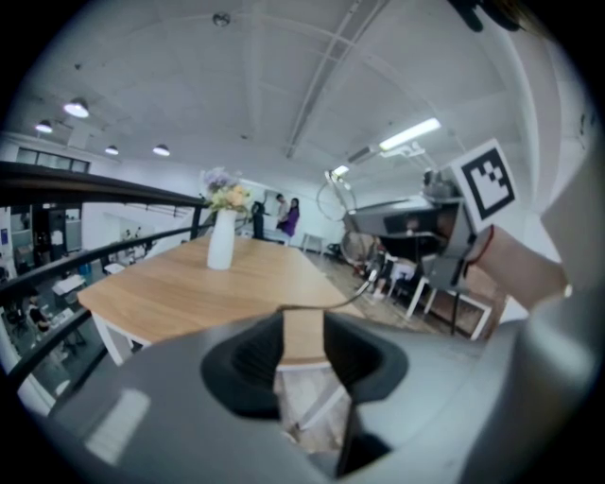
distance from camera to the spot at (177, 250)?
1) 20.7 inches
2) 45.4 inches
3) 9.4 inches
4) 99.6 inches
1)

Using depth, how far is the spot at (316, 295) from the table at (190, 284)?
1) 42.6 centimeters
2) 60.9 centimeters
1)

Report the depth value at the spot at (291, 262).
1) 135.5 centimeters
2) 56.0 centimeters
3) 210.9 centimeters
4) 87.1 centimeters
4)

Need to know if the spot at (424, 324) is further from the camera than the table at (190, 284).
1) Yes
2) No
1)

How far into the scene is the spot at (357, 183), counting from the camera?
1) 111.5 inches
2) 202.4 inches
2)

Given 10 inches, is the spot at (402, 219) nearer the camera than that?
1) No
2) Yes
2)

